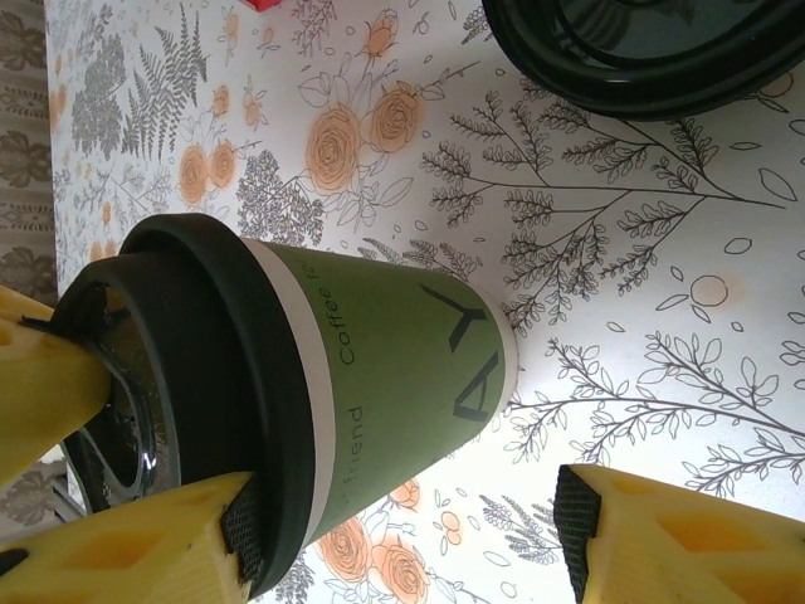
Q: If the green paper cup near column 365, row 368 and the round black lid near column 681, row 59 were packed into a tray keeping their left-to-right order from the photo, which end would the green paper cup go in, left or right?
A: left
Q: To move the round black lid away from the middle of the image, do I slide it right or left?
A: right
Q: Suppose the image is a map with north at the bottom. Is the round black lid north of the green paper cup?
A: no
